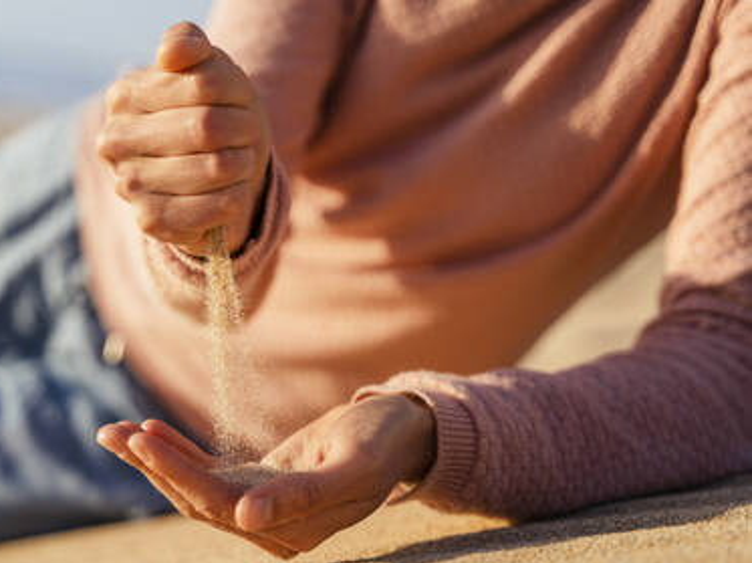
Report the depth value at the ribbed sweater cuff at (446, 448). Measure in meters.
The camera is 0.885 meters from the ribbed sweater cuff at (446, 448).

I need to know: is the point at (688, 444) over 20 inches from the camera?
yes

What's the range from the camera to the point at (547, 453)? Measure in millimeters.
925 millimeters from the camera.

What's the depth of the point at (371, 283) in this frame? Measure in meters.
Around 1.138 meters.

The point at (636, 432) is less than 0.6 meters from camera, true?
no

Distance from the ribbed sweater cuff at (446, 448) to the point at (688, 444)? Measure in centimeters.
Roughly 16.1 centimeters in a straight line.

